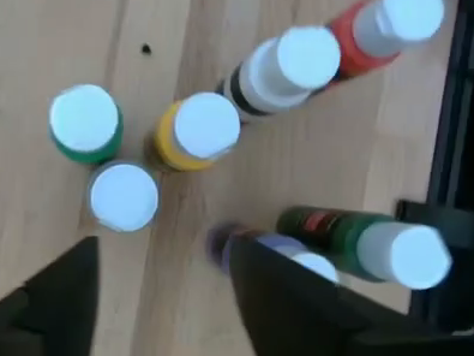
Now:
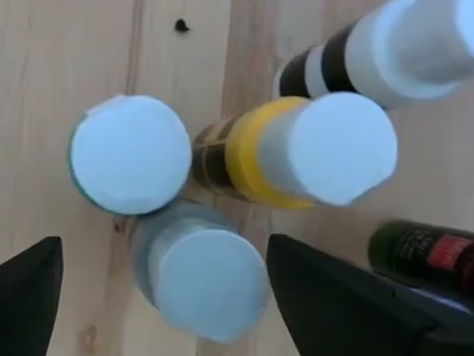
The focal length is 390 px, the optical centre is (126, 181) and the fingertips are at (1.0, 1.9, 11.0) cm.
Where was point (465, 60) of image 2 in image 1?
[291, 85]
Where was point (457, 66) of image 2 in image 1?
[291, 88]
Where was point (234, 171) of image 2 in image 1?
[157, 146]
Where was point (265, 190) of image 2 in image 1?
[174, 156]
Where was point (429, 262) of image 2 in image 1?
[304, 228]
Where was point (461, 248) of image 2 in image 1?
[322, 217]
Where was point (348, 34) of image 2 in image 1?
[243, 65]
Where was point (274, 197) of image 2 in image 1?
[176, 161]
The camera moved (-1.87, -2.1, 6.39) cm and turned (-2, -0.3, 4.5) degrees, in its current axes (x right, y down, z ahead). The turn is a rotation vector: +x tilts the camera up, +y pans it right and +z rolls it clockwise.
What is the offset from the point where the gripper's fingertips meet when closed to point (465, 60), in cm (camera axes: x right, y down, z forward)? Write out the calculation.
Same point in image 1: (291, 85)
Lens distortion: small
With the camera's turn undone = (291, 85) rotated by (2, 0.3, -4.5) degrees = (286, 57)
Disparity in x = 286 - 465 = -179 px
Pixels from centre = 286 - 126 = 160 px
Depth = (focal length · move right - pixels from centre · move ahead) / disparity = (390 · (-1.87) - 160 · 6.39) / (-179) = (-729.3 - 1022.4) / (-179) = -1751.7 / (-179) = 9.8 cm
Right of the camera = (x - centre x) · depth / focal length = (465 - 126) · 9.8 / 390 = 8.5 cm
Down from the camera = (y - centre y) · depth / focal length = (60 - 181) · 9.8 / 390 = -3.0 cm
From the fingertips = (right, down, depth) - fingertips = (8.5, -3.0, 9.8) - (1.0, 1.9, 11.0) = (7.5, -4.9, -1.2) cm
Between the fingers? no
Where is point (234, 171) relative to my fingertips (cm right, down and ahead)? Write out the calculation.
Same point in image 1: (157, 146)
Lens distortion: small
With the camera's turn undone = (157, 146) rotated by (2, 0.3, -4.5) degrees = (156, 130)
Disparity in x = 156 - 234 = -78 px
Pixels from centre = 156 - 126 = 30 px
Depth = (focal length · move right - pixels from centre · move ahead) / disparity = (390 · (-1.87) - 30 · 6.39) / (-78) = (-729.3 - 191.7) / (-78) = -921 / (-78) = 11.8 cm
Right of the camera = (x - centre x) · depth / focal length = (234 - 126) · 11.8 / 390 = 3.3 cm
Down from the camera = (y - centre y) · depth / focal length = (171 - 181) · 11.8 / 390 = -0.3 cm
From the fingertips = (right, down, depth) - fingertips = (3.3, -0.3, 11.8) - (1.0, 1.9, 11.0) = (2.3, -2.2, 0.8) cm
Between the fingers? no
